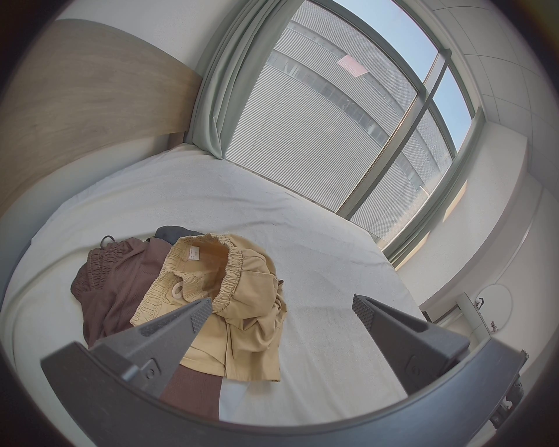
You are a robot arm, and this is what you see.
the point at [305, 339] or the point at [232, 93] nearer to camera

The point at [305, 339].

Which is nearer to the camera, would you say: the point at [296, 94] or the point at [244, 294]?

The point at [244, 294].

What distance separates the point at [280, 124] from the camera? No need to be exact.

Approx. 1053 mm.

